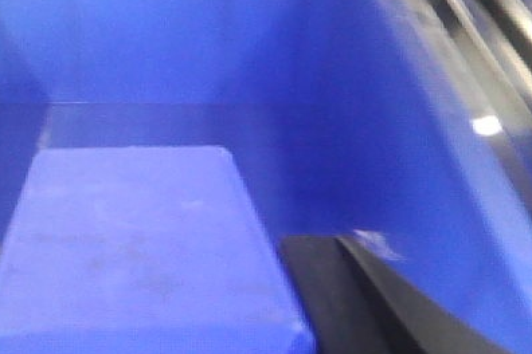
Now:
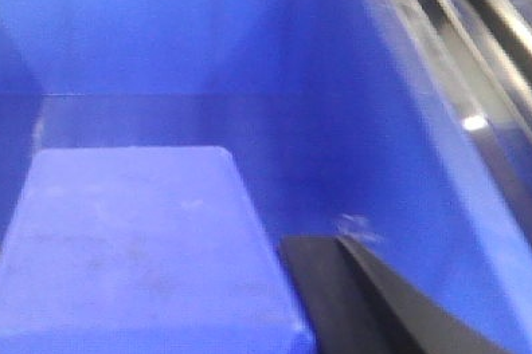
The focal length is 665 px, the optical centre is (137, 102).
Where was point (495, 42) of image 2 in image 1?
[510, 47]
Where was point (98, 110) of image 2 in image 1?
[105, 118]
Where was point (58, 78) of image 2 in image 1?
[64, 85]
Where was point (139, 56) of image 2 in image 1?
[146, 64]
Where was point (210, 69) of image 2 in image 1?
[219, 76]
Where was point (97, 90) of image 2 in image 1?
[104, 98]
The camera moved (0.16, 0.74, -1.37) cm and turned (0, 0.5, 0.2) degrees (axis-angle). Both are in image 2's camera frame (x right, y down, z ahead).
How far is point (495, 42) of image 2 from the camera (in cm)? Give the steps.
Match in image 1: (510, 47)
Lens distortion: small
Without the rotation = (510, 47) rotated by (0, -0.5, -0.2) degrees = (502, 46)
Parallax in x = 502 - 495 = 7 px, too small to triangulate
Depth ≈ 73.3 cm
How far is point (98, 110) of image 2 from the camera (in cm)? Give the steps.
Match in image 1: (105, 118)
Lens distortion: small
Without the rotation = (105, 118) rotated by (0, -0.5, -0.2) degrees = (99, 118)
Parallax in y = 118 - 110 = 8 px, too small to triangulate
Depth ≈ 63.6 cm
